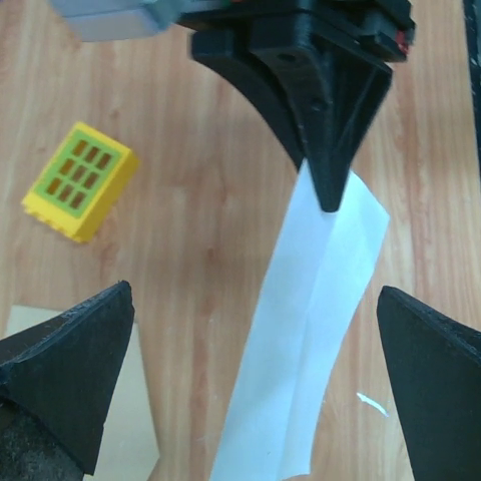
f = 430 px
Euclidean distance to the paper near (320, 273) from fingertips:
10.0 cm
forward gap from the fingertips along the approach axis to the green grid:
24.2 cm
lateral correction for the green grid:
left
